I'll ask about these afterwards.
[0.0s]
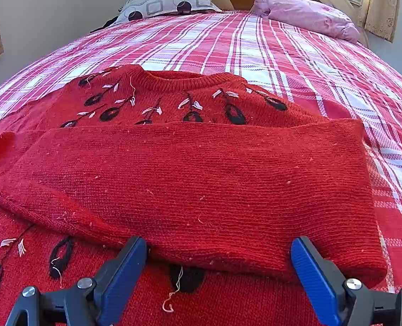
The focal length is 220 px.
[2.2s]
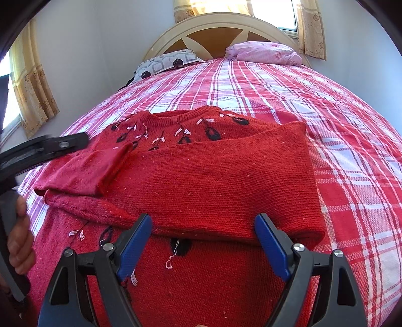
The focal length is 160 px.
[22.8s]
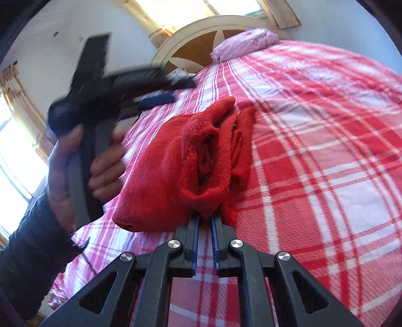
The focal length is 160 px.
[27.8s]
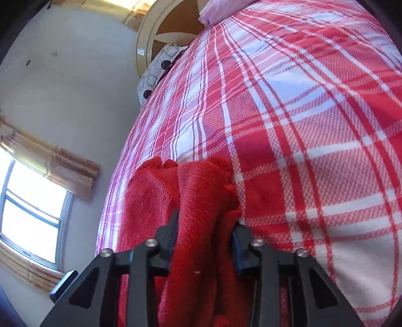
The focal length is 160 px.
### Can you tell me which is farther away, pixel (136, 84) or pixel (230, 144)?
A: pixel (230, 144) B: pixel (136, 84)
B

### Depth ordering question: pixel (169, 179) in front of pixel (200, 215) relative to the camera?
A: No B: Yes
A

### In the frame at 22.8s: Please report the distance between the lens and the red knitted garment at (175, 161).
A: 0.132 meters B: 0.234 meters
A

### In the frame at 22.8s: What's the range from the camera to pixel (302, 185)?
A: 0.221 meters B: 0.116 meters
B

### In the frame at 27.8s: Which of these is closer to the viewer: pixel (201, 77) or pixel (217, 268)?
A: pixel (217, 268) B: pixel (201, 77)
A

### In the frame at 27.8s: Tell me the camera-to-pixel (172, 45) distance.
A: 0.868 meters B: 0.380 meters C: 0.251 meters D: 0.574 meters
A

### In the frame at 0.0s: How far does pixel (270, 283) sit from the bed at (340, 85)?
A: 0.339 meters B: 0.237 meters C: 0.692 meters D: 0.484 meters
A

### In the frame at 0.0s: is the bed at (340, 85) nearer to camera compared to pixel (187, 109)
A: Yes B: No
B

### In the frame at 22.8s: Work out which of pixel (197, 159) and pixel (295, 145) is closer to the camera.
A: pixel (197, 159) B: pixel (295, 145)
A

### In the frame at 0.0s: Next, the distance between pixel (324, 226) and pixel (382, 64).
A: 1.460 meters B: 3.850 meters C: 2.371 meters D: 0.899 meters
D

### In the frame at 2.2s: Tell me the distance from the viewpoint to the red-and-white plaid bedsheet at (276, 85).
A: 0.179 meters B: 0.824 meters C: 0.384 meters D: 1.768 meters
C

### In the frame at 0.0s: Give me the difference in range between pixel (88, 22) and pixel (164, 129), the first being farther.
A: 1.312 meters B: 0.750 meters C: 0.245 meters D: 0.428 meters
A

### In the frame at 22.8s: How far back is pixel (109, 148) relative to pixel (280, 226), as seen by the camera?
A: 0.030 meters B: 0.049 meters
A

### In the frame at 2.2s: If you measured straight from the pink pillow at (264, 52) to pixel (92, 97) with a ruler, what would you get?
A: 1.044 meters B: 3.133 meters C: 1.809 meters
C

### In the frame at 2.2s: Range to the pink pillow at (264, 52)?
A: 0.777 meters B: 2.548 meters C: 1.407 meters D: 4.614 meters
A

